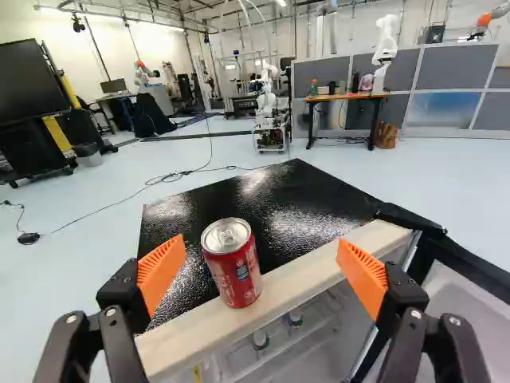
(1) Could a parallel gripper set to 0.1 m close around the red can at [229, 250]? True or false?
Solution: True.
(2) Tell me how far into the scene the red can at [229, 250] sits, measured from the camera. Tell me briefly.
Solution: The estimated depth of the red can at [229, 250] from the camera is 0.188 m.
(3) length the red can at [229, 250] please
Tell me briefly.
Solution: The physical length of the red can at [229, 250] comes to roughly 0.111 m.
